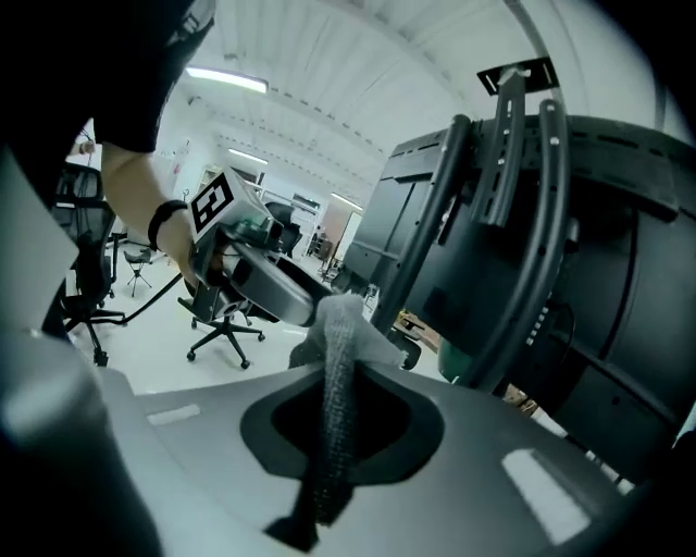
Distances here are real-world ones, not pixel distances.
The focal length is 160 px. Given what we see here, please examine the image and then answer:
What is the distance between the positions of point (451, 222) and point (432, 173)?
0.145 meters

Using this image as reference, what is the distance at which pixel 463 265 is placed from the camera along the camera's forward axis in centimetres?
30.7

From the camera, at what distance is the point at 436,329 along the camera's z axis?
322 millimetres

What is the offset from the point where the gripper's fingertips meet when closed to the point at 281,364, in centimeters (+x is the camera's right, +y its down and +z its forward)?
(-58.0, 68.3, 116.1)

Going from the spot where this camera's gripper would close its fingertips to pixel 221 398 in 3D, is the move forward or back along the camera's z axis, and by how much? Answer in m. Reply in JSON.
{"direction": "back", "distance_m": 0.062}

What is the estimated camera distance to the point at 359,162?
318.2 centimetres

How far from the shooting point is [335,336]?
3.86 inches

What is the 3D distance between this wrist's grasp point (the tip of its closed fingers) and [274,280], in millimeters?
73

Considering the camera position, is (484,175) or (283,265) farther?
(484,175)

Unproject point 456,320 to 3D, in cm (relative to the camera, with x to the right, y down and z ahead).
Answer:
(21.5, 8.2, 29.2)

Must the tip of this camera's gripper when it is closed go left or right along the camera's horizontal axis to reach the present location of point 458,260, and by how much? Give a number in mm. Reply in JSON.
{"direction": "right", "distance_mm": 245}

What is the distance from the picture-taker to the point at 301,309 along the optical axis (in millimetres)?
118

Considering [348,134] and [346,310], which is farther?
[348,134]

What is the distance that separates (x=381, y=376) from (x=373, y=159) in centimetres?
339.5

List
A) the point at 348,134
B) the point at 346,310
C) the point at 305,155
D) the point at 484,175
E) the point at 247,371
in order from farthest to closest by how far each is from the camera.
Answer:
1. the point at 305,155
2. the point at 348,134
3. the point at 247,371
4. the point at 484,175
5. the point at 346,310

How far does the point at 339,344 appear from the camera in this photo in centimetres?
9.6

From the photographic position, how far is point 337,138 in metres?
2.538

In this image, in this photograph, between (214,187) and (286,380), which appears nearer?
(286,380)

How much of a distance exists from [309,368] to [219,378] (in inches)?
50.90

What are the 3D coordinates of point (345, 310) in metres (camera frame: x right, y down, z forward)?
(-0.003, 0.021, 0.108)

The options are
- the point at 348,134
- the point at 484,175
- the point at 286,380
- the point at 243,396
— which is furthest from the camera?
the point at 348,134

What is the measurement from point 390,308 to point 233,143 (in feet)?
20.247

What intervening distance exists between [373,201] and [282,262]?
663mm

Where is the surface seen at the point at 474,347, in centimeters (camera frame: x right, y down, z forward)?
(23.1, 12.5, 24.7)

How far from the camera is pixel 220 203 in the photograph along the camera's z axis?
125mm

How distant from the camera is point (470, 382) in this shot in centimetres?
17.5

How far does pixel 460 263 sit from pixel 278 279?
0.352 meters
